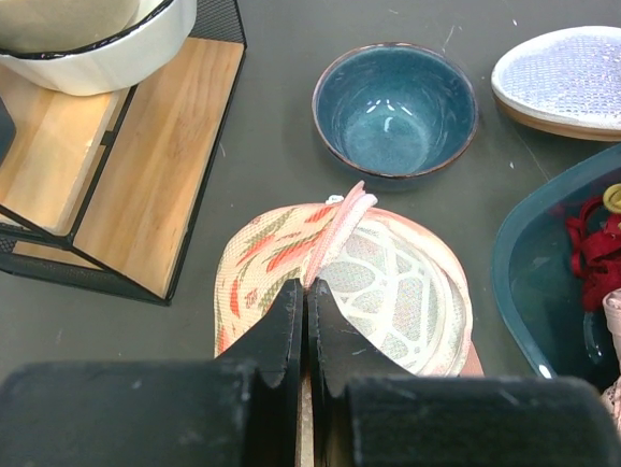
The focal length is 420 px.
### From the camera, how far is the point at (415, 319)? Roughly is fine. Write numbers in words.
One hundred eighty millimetres.

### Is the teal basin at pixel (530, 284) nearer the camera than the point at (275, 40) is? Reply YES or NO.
YES.

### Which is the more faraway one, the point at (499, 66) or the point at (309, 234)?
The point at (499, 66).

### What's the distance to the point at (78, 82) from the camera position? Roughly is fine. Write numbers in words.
Two hundred thirty millimetres.

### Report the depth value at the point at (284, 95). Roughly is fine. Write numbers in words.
Four hundred forty-nine millimetres.

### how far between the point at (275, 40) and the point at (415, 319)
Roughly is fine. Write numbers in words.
Four hundred four millimetres.

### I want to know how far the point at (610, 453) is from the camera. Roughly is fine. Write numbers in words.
Thirty millimetres.

